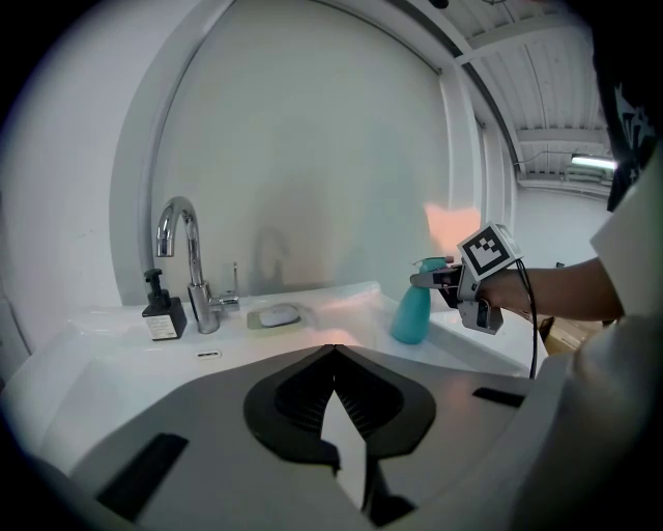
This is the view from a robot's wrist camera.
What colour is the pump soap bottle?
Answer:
black
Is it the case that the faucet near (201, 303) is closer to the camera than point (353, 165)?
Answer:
Yes
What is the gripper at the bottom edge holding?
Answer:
nothing visible
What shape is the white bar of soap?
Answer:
oval
